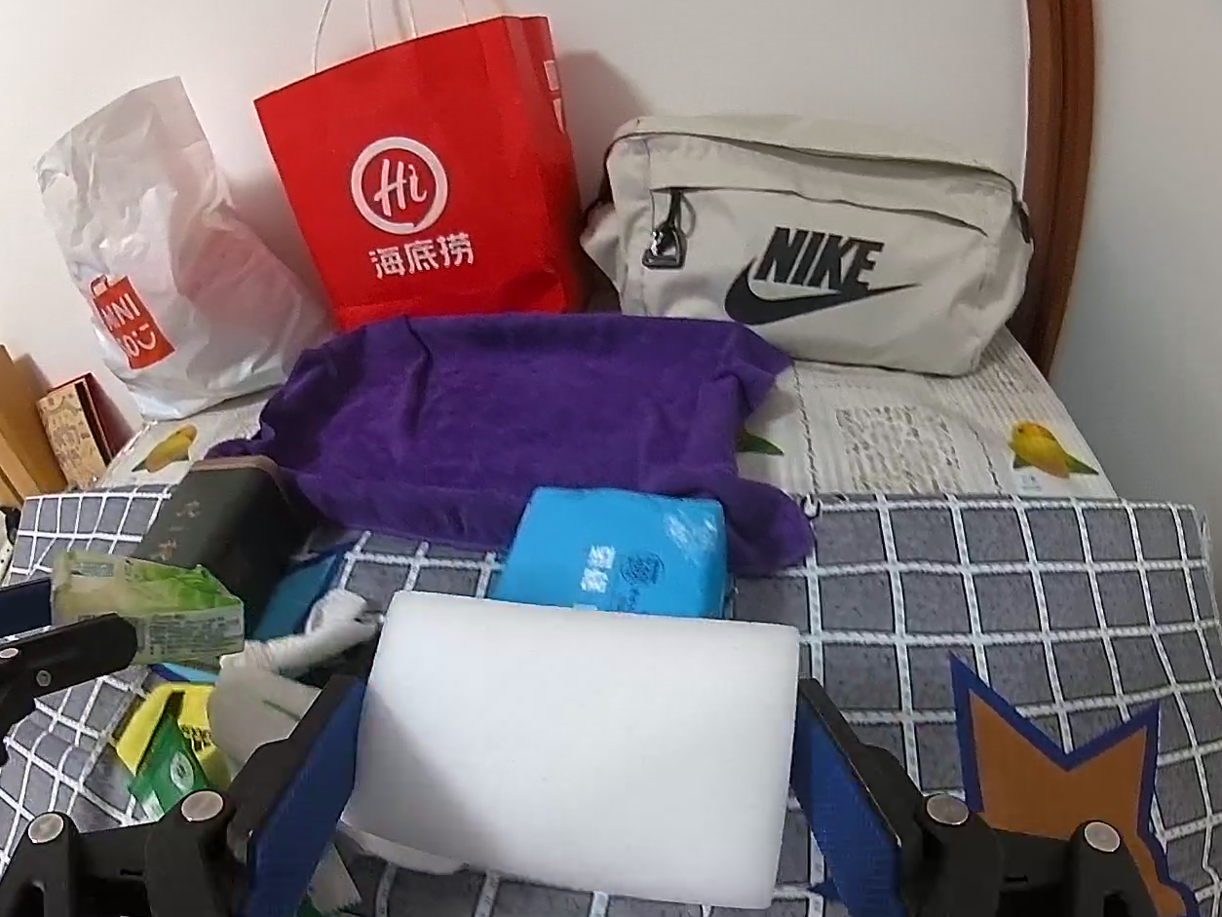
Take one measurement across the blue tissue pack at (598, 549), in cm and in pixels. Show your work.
Physical size ≈ 9.1 cm
Opposite edges: (512, 541), (727, 562)
Apparent size = √((727 − 512)² + (562 − 541)²) = 216 px
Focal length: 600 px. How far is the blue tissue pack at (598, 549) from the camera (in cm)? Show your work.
Distance from the camera = focal length × physical size / apparent size = 600 × 9.1 / 216 = 25.3 cm
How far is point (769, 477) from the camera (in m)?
0.343
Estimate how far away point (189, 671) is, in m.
0.301
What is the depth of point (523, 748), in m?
0.097
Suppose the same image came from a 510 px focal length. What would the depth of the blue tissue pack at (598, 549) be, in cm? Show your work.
Distance from the camera = focal length × physical size / apparent size = 510 × 9.1 / 216 = 21.5 cm
